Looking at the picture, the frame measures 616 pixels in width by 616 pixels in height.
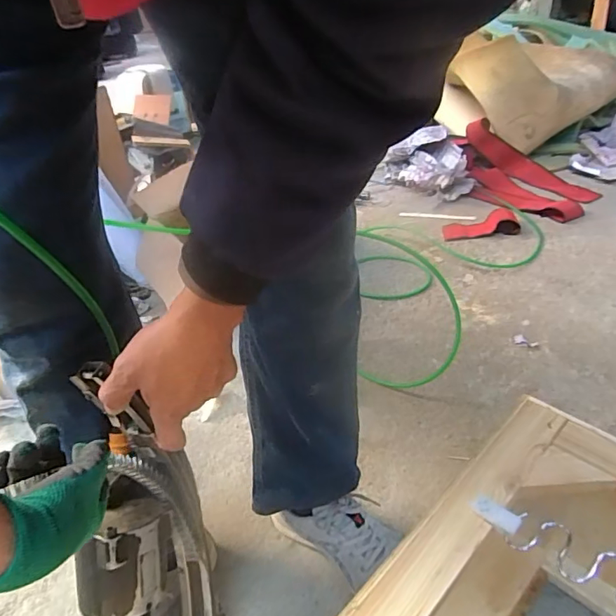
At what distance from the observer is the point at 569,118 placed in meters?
1.901

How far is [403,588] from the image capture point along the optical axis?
420 mm

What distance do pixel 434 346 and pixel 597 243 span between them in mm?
685

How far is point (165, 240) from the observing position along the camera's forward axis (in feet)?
4.161

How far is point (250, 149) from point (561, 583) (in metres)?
0.672

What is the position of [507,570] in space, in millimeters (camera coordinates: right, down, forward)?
(251, 330, 605)

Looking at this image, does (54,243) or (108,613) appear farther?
(108,613)

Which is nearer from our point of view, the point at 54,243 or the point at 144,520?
the point at 54,243

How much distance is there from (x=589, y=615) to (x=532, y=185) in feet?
4.776

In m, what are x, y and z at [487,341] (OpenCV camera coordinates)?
(0.400, 0.074, 1.076)

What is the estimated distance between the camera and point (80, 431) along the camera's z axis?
0.506 m

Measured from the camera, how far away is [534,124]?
5.846 feet

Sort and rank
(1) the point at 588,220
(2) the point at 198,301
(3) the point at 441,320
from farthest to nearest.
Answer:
(1) the point at 588,220
(3) the point at 441,320
(2) the point at 198,301

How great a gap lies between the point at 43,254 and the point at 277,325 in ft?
0.748

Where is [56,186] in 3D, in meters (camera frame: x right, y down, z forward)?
(-0.219, -0.106, 0.418)

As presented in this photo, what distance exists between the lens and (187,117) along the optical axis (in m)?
2.489

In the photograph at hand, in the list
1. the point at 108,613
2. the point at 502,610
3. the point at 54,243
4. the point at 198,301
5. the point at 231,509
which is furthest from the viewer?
the point at 231,509

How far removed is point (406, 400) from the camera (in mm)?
961

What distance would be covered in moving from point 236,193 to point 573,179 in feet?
6.019

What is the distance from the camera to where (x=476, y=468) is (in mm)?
509

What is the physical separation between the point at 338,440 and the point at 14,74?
500mm

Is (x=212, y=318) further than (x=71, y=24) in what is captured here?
Yes

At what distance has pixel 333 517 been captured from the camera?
647mm
